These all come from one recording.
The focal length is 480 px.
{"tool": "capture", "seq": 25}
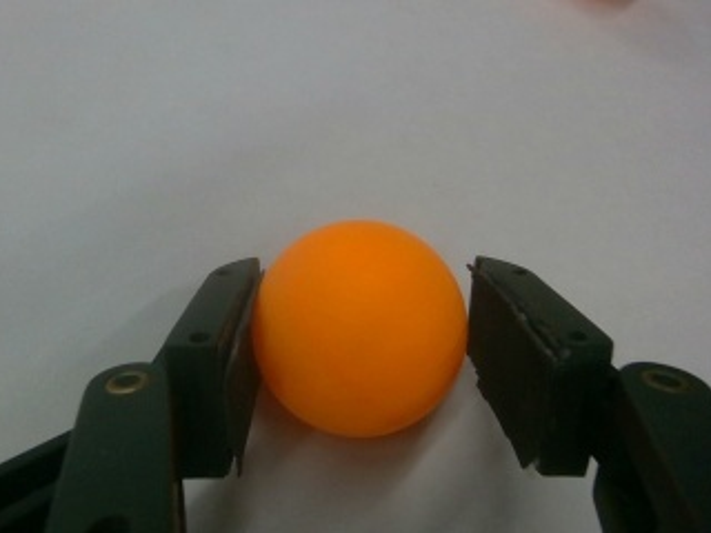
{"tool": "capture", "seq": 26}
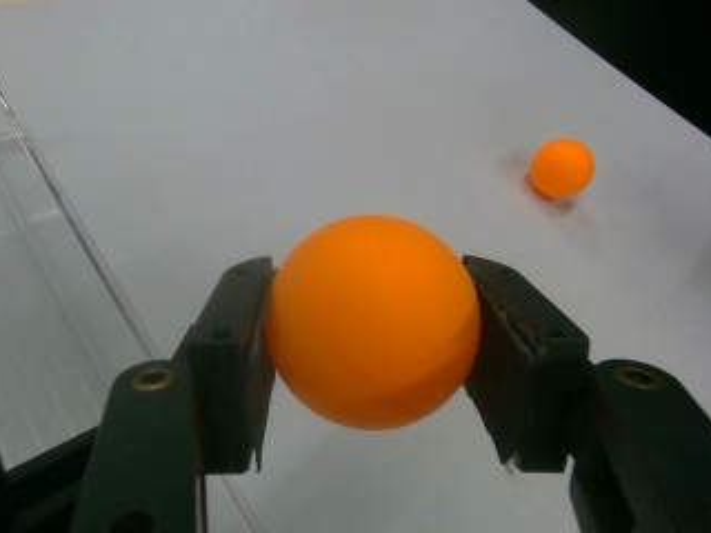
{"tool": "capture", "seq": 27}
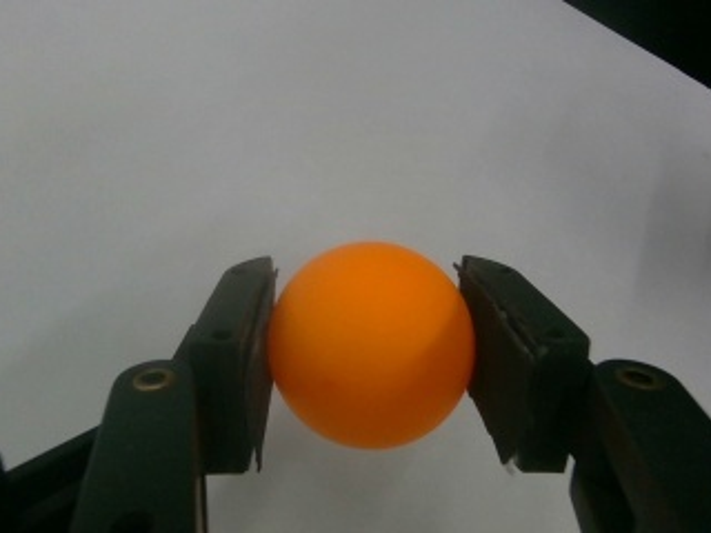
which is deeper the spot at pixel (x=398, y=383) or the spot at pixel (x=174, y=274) spot at pixel (x=174, y=274)
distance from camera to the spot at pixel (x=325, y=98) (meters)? 0.222
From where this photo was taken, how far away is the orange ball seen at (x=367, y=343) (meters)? 0.071
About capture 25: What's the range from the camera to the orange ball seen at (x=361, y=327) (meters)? 0.069
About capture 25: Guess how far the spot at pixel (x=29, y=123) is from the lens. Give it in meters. 0.133
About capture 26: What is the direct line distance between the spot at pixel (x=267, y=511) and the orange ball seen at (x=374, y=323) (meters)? 0.140
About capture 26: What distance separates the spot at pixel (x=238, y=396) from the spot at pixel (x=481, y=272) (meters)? 0.045
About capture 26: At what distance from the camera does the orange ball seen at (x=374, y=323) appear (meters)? 0.070
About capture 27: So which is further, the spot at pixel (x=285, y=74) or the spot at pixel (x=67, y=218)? spot at pixel (x=285, y=74)
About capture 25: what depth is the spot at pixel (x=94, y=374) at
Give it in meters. 0.100
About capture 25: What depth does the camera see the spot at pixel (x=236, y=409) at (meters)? 0.073
